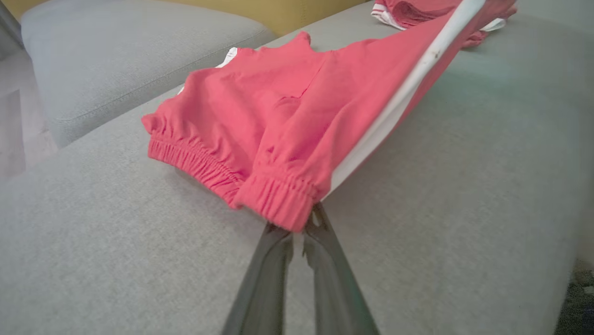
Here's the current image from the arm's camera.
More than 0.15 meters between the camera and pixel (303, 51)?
Yes.
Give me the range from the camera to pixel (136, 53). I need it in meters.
0.499 meters.
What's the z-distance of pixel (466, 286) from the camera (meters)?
0.139 meters.
